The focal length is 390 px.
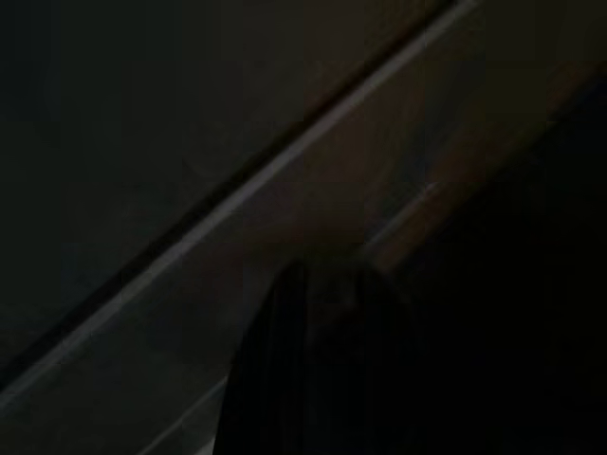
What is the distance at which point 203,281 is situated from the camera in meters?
0.091

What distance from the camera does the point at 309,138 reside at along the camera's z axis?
0.267ft

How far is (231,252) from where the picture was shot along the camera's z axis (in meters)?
0.091

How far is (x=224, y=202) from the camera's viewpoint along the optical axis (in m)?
0.079

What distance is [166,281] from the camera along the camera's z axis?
89 mm

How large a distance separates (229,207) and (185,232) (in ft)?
0.037

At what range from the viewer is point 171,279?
0.291 feet

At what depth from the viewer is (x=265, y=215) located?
89 millimetres

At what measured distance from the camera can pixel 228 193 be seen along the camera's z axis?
0.259 feet

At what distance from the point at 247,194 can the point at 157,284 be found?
0.104 ft

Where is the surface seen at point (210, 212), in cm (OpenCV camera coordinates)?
(-2.0, -0.3, 7.9)

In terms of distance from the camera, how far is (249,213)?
8.6cm

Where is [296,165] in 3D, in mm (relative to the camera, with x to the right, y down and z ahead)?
(-2, -14, 85)

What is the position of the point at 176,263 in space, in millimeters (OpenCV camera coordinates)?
(-29, 8, 86)
